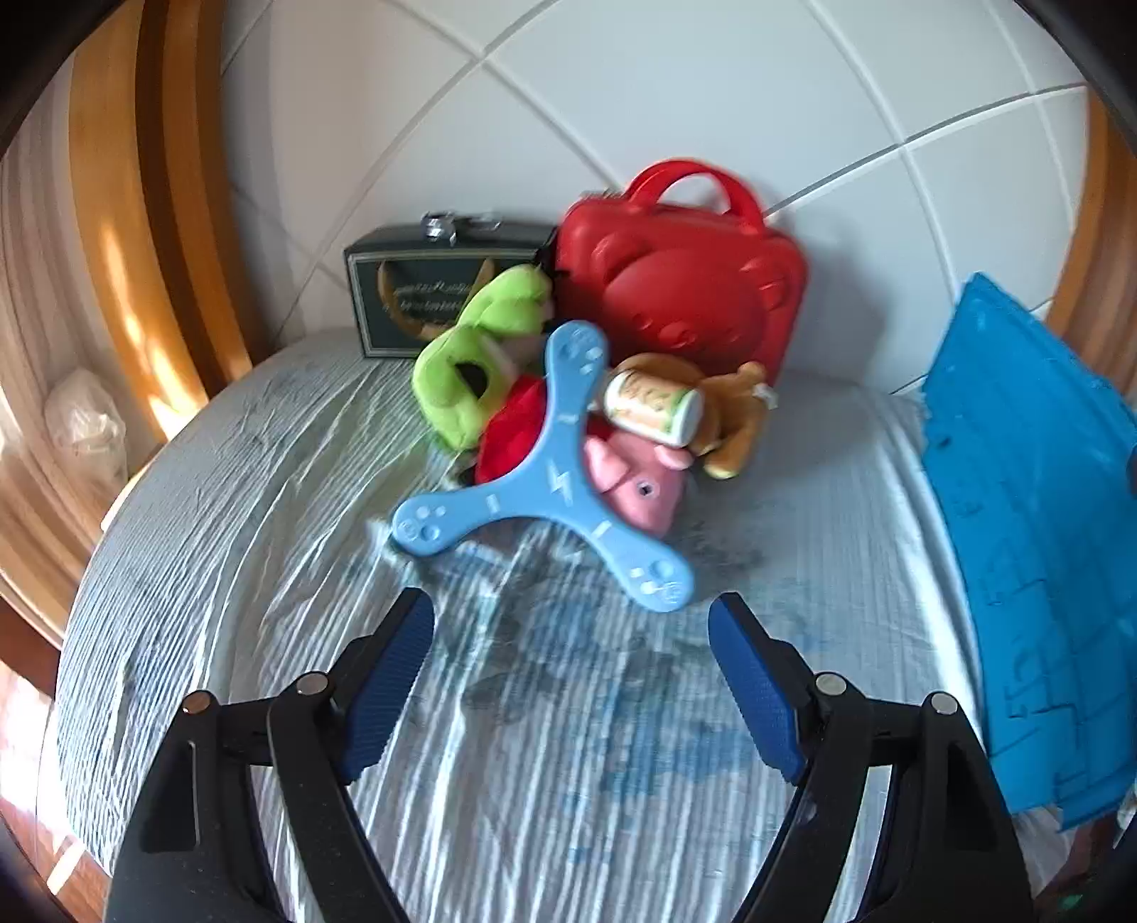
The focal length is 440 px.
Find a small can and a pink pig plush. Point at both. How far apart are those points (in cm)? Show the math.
Small can: pixel (651, 405), depth ≈ 34.4 cm
Pink pig plush: pixel (637, 483), depth ≈ 34.1 cm
Difference in the image plane ≈ 6.4 cm
Depth difference = 34.4 − 34.1 = 0.3 cm
Distance = √(difference in the image plane² + depth difference²) = √(6.4² + 0.3²) = 6.4 cm
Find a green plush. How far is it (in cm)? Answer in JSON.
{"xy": [477, 356], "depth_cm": 36.9}
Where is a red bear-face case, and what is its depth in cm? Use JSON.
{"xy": [683, 285], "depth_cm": 40.8}
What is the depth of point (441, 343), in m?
0.376
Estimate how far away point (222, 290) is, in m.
0.481
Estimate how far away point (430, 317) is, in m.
0.511
